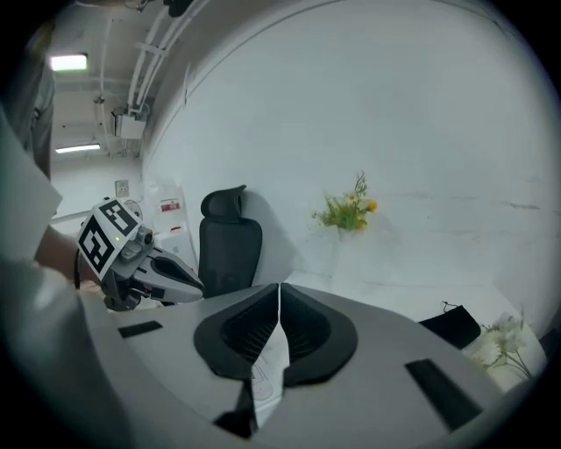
how about pixel (x=226, y=207), is it farther than 30 centimeters from the camera
Write 1 for yes and 0 for no.
1

Distance of pixel (x=274, y=250) from camera < 130 centimeters? Write 1 for yes and 0 for no.
1

which is nearer, pixel (x=258, y=148) or pixel (x=229, y=167)
pixel (x=258, y=148)

Does pixel (x=273, y=167) sit beyond the 40 centimeters mark from the camera? Write 1 for yes and 0 for no.
1

What's the distance from my viewpoint to pixel (x=230, y=283) in centimetres? Leave out the unit.
54.5

Check whether the distance from the camera to pixel (x=244, y=174) exceeds 200 centimeters. Write 1 for yes and 0 for no.
0

Pixel (x=230, y=283) and pixel (x=226, y=207): distance in centimetres? Leave out the unit.
34.6

need distance pixel (x=229, y=167) to pixel (x=258, y=148)
[centimetres] Leave out the unit.
21.1

